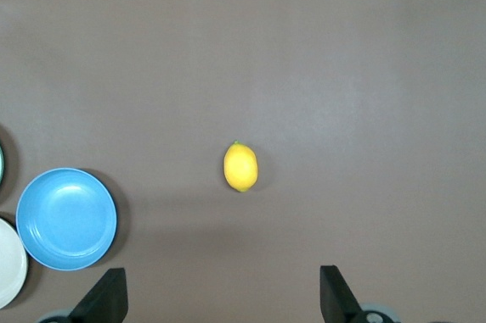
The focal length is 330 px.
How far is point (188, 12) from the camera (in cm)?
63.3
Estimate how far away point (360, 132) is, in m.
0.617
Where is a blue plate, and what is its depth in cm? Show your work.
Pixel: (66, 219)
Endpoints: (44, 172), (89, 265)
Size in pixels = √((89 - 44)² + (265 - 172)²) = 103 px
True size ≈ 20.0 cm
Distance = focal length · true size / size in pixels = 330 · 20.0 / 103 = 64.1 cm
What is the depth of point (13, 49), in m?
0.653
